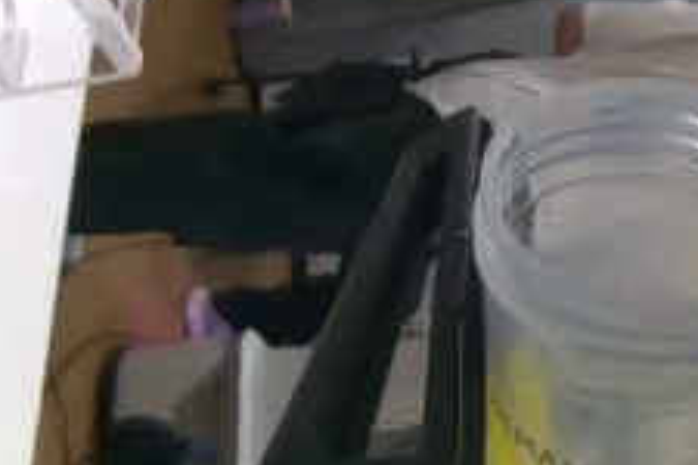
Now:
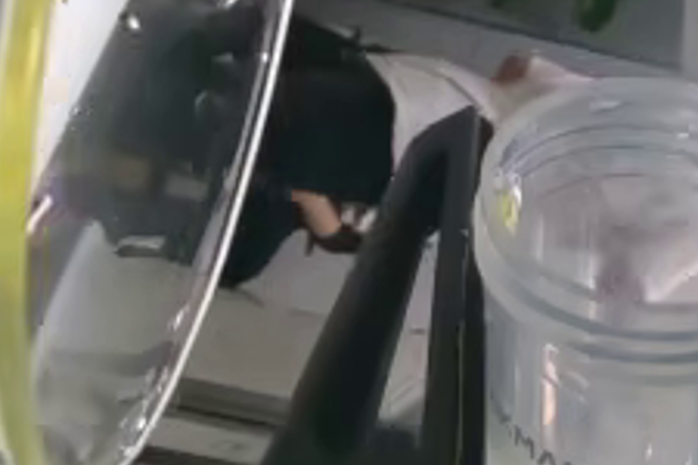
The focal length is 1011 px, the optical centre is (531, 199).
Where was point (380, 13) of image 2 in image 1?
[431, 29]
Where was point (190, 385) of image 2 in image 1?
hidden
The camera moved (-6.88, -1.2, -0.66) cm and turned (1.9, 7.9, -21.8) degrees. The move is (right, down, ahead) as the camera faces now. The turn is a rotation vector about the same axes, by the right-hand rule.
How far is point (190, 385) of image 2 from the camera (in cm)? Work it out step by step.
Match in image 1: hidden, so can't triangulate
Depth ≈ 185.0 cm
